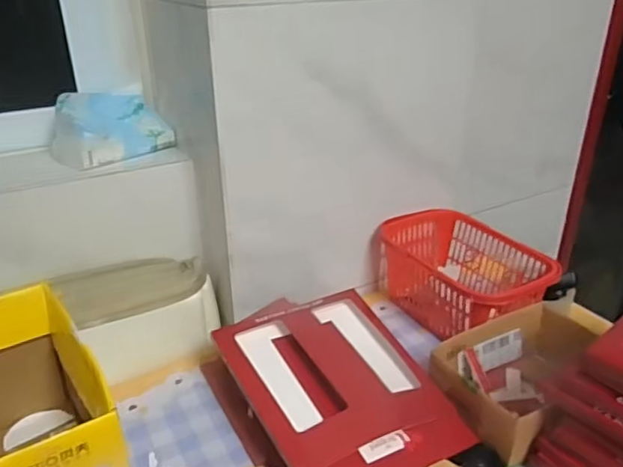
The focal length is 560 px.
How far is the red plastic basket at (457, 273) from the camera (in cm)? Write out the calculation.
Endpoints: (383, 222), (539, 301)
True span ~ 24.0 cm
Apparent span = sqrt((539 - 383)**2 + (301 - 222)**2) = 175 px
Distance from the camera = focal length * true span / apparent span = 560 * 24.0 / 175 = 76.8 cm
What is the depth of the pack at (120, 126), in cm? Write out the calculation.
Endpoints: (50, 133), (175, 136)
True span ~ 15.8 cm
Apparent span = sqrt((175 - 50)**2 + (136 - 133)**2) = 125 px
Distance from the camera = focal length * true span / apparent span = 560 * 15.8 / 125 = 70.8 cm
